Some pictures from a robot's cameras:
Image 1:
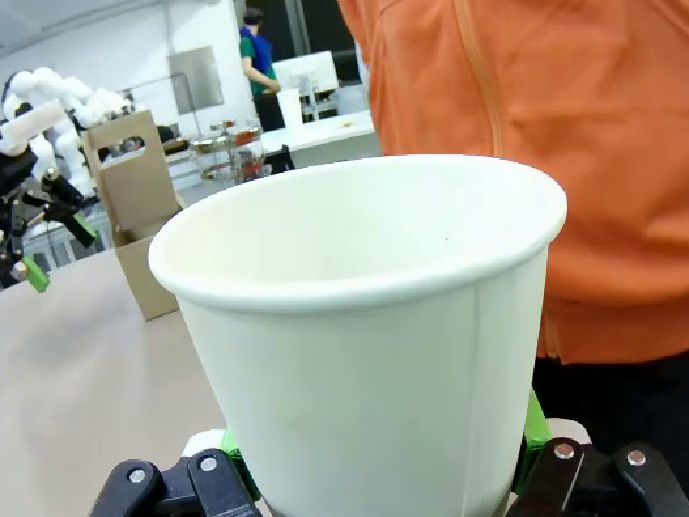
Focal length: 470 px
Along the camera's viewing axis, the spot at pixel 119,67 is 5.329 meters out.
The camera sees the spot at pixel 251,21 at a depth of 3.921 meters.
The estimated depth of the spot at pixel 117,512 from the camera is 0.079 meters.
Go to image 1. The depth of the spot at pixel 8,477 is 0.289 meters.
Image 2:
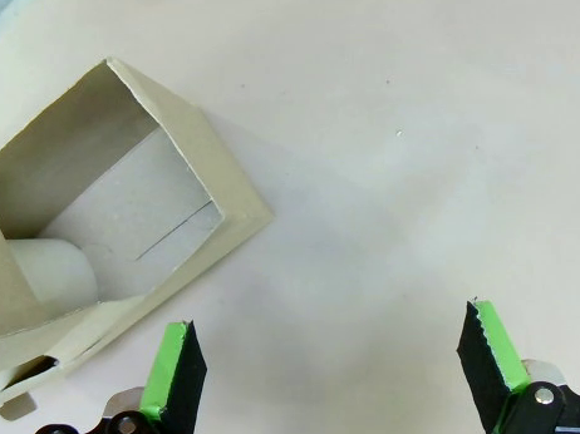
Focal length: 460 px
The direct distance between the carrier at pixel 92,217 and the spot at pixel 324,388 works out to 0.171 meters.
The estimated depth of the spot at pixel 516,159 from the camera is 0.222 meters.
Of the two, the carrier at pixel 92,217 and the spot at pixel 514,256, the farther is the carrier at pixel 92,217.
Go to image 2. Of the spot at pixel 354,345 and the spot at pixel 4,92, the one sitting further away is the spot at pixel 4,92.
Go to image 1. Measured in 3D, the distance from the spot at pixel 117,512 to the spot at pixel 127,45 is 6.502 meters.
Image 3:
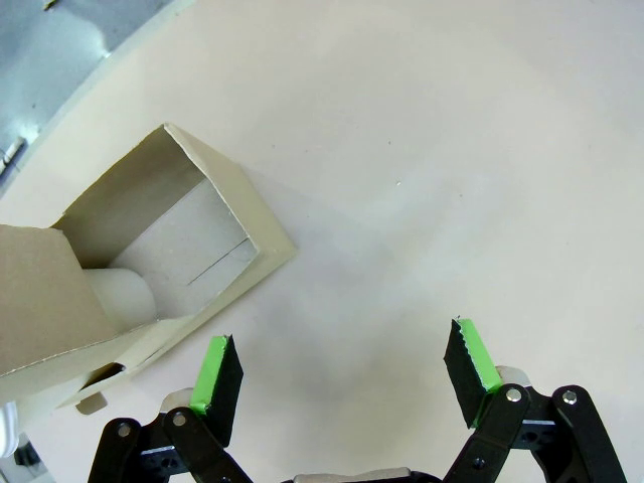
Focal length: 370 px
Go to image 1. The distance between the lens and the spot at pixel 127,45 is 5.272 meters.
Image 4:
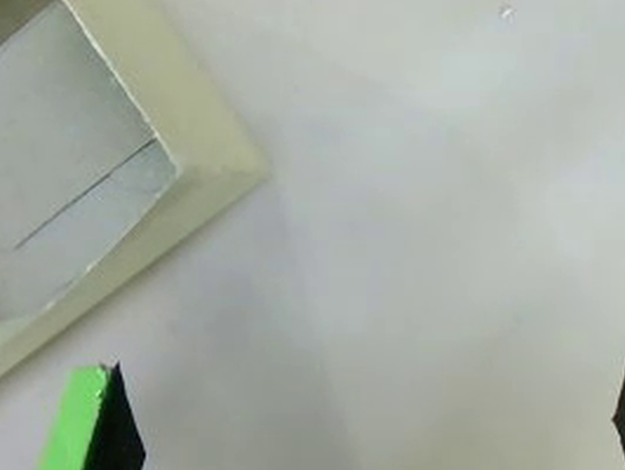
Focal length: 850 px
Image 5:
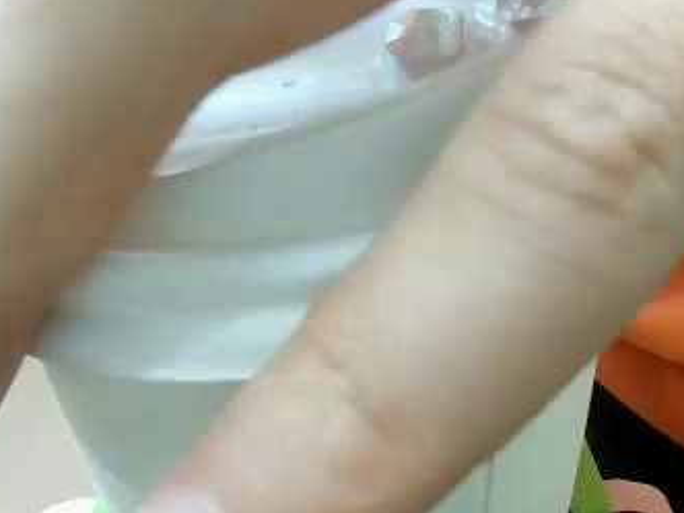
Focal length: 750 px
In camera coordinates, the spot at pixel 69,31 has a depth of 0.051 meters.
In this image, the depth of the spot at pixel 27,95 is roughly 0.054 meters.
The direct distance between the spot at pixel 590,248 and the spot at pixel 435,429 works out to 0.017 meters.
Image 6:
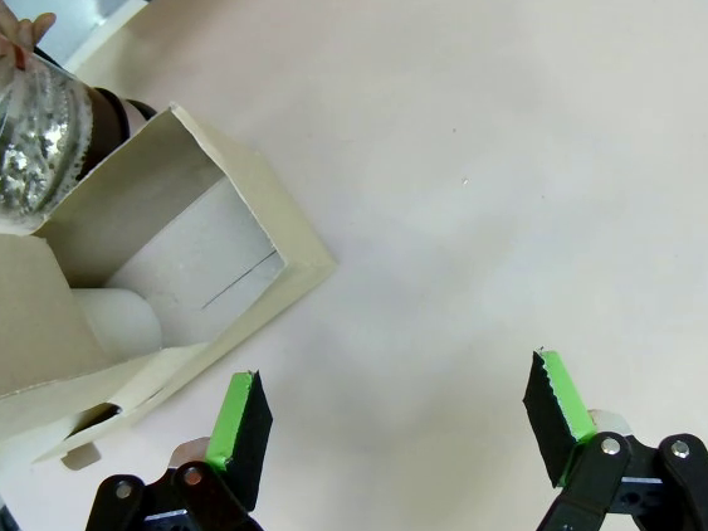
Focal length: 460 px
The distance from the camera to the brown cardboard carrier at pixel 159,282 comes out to 0.264 meters.
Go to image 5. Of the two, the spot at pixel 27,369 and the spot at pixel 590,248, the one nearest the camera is the spot at pixel 590,248.
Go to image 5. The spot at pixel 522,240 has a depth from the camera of 0.052 meters.
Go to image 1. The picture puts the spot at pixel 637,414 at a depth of 0.328 meters.
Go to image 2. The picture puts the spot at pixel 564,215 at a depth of 0.216 meters.
